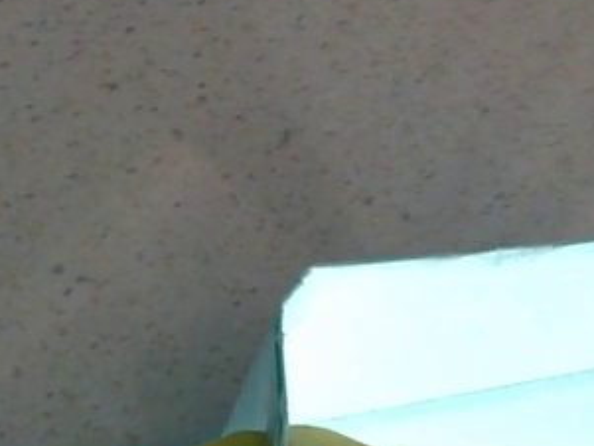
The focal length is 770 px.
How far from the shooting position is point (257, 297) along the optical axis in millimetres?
296

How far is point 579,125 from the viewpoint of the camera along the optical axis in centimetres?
38.3

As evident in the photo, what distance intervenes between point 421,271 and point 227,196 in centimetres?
20.2

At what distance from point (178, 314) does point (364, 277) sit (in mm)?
187

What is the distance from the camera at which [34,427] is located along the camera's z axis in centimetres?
25.4

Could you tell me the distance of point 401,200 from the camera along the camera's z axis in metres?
0.333

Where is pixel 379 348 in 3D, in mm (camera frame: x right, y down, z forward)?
(12, 19, 117)

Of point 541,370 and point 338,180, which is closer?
point 541,370

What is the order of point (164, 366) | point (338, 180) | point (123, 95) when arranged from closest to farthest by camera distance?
point (164, 366) < point (123, 95) < point (338, 180)

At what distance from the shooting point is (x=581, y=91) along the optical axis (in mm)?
392

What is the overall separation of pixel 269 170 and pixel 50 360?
4.47 inches

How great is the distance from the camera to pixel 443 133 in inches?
13.90

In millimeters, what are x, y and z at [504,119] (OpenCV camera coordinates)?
(99, -50, 368)

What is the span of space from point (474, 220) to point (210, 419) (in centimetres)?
14.6

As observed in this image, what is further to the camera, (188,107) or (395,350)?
(188,107)

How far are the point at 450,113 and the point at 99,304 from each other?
0.602ft

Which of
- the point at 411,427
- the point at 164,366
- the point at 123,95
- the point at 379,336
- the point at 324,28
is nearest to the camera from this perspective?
the point at 379,336

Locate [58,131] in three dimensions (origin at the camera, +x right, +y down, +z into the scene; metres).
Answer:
(-0.091, -0.035, 0.290)

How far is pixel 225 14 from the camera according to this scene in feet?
1.096

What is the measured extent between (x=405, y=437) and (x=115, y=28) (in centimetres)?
23.1

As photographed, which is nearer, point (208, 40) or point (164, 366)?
point (164, 366)

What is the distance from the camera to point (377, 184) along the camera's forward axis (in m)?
0.331

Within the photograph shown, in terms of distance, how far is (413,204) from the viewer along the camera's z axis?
1.096ft
